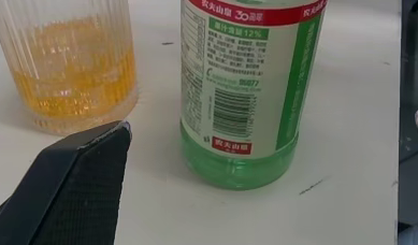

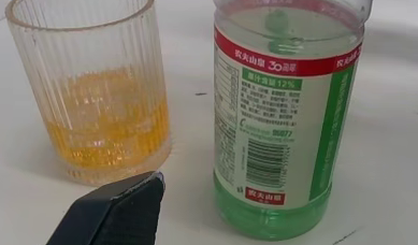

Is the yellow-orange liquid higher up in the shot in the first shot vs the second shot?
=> yes
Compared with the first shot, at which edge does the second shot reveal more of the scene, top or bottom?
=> top
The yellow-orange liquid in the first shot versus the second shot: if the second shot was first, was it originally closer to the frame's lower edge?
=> yes
